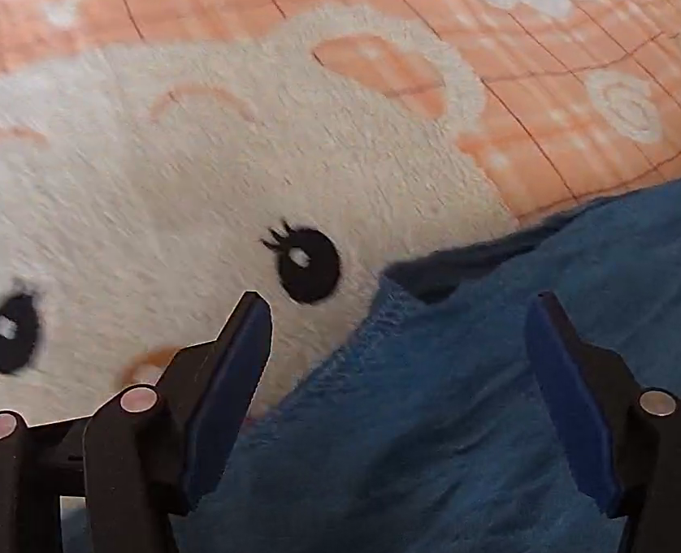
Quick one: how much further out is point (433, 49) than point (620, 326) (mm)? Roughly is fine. 59
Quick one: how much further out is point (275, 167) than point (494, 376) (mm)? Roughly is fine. 35
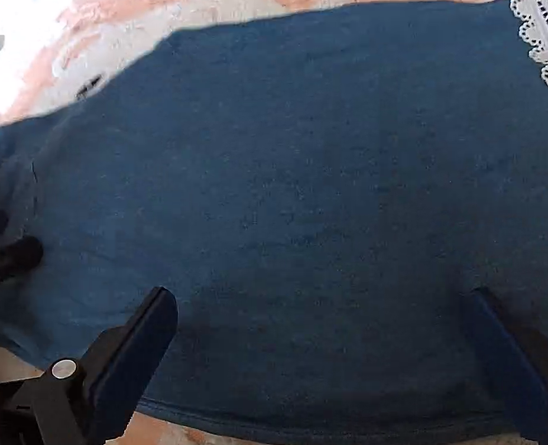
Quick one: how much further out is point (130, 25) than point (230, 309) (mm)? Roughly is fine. 217
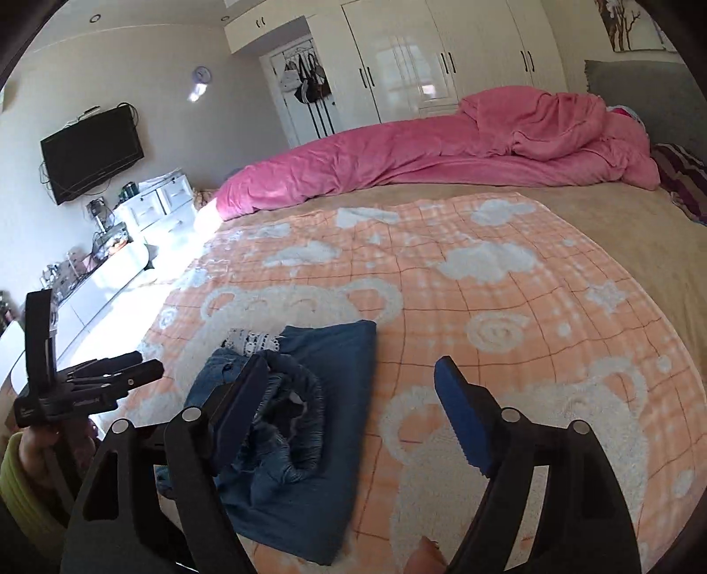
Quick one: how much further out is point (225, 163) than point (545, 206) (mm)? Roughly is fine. 1752
